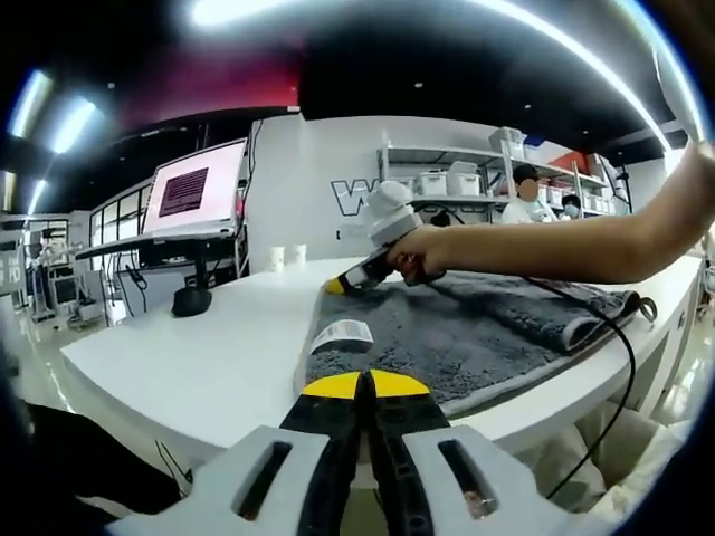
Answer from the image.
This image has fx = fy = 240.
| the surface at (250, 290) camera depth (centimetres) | 44 |
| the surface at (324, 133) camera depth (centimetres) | 276 |
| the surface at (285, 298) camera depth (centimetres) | 37 |
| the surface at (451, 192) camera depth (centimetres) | 238 |
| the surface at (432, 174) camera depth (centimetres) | 223 |
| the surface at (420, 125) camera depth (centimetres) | 276 |
